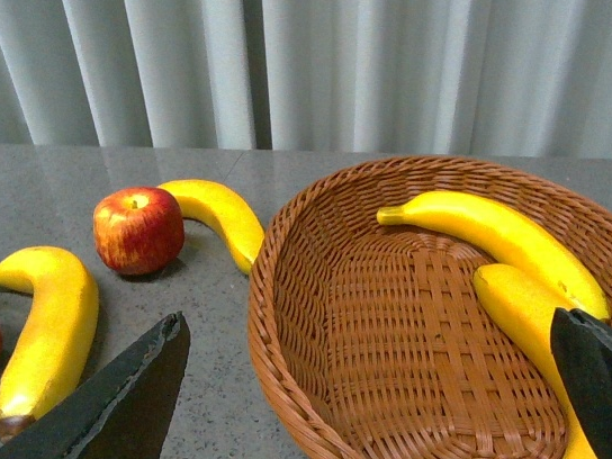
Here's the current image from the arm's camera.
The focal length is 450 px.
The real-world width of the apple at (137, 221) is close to 6.7 centimeters.
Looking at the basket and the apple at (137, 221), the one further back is the apple.
